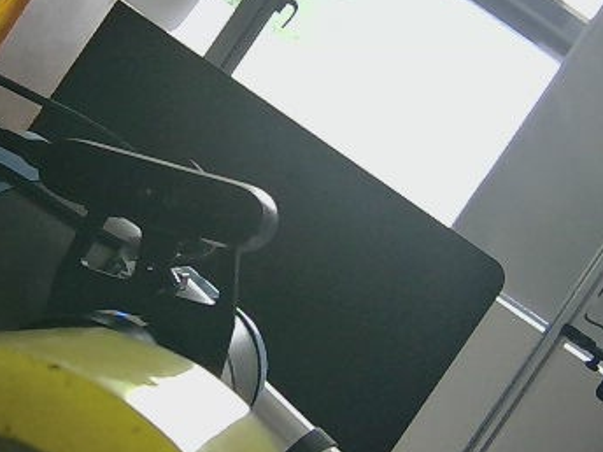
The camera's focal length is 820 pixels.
Operator: How far away does the spot at pixel column 300, row 6 sit from the point where this was shot?
Robot: 110.3 in
Operator: does the camera sit more than 20 in from the spot at pixel column 78, row 20
Robot: yes
Operator: what depth is the spot at pixel column 2, row 433 at
Robot: 5.2 in
Operator: What's the distance from my viewpoint to the spot at pixel column 104, row 433?
Robot: 5.2 in
Operator: Any idea how far the spot at pixel column 2, row 433 is from the spot at pixel column 78, row 20?
Robot: 45.6 in
Operator: Please determine how far apart the spot at pixel column 104, row 433 and the spot at pixel column 300, row 6 are.
Robot: 109.6 in
